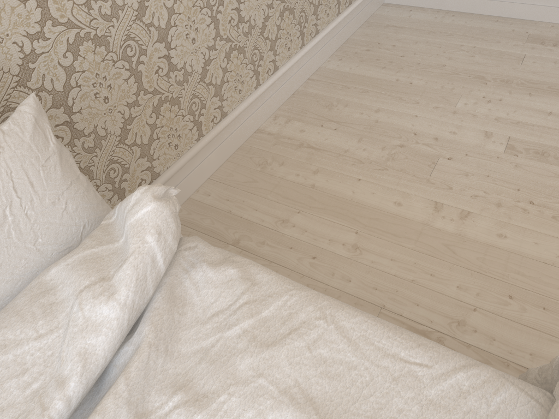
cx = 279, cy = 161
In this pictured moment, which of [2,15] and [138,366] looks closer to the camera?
[138,366]

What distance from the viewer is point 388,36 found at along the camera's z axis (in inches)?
98.5

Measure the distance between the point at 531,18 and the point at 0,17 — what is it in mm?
2442

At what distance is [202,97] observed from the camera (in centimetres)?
162

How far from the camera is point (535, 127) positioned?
1.80m

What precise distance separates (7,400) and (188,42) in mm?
1109

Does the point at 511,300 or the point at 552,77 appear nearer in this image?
the point at 511,300

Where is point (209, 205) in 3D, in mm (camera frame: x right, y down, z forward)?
(-237, 153, 1638)

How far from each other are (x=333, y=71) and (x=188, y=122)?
928 millimetres

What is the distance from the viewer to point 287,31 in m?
2.00

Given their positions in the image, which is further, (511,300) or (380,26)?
(380,26)

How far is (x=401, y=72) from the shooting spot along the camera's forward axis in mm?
2206

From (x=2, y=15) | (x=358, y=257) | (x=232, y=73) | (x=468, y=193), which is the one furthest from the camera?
(x=232, y=73)

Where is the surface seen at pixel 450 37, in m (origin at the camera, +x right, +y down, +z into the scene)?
(0.86, -0.62, 2.43)

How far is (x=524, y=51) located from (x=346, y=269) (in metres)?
1.53

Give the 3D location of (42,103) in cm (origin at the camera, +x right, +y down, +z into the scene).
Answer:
(-55, -13, 112)

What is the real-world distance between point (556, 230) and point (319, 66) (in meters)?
1.28

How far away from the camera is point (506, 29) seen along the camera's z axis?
2.44 metres

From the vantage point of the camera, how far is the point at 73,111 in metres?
1.19

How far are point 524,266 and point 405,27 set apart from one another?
1.60m

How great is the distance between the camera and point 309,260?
142 centimetres

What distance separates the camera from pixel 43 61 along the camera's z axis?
1.09 metres

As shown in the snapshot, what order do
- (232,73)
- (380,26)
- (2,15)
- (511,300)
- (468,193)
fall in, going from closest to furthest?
1. (2,15)
2. (511,300)
3. (468,193)
4. (232,73)
5. (380,26)
